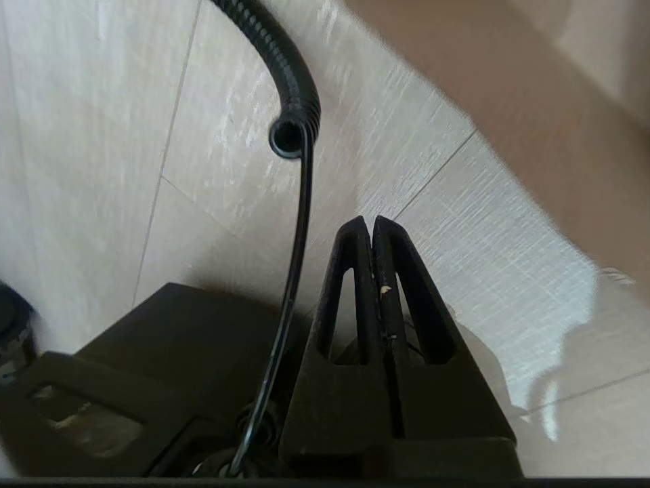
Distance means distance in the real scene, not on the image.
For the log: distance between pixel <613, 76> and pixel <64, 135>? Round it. 53 centimeters
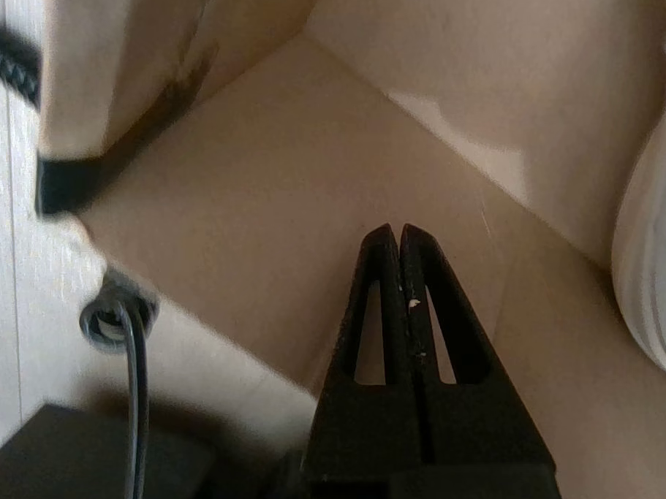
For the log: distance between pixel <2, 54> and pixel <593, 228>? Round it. 27 centimeters
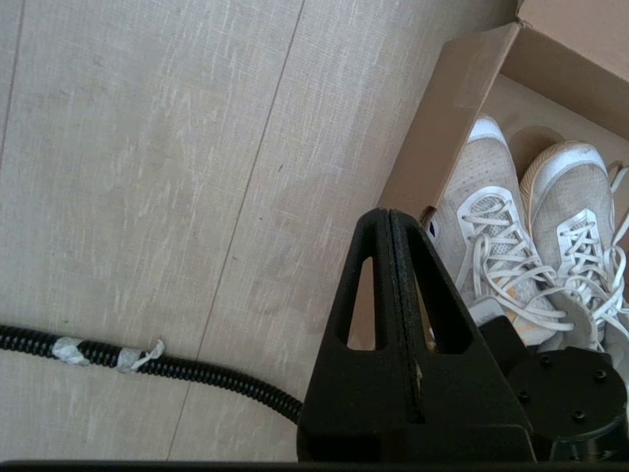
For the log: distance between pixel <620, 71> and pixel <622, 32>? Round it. 3 centimeters
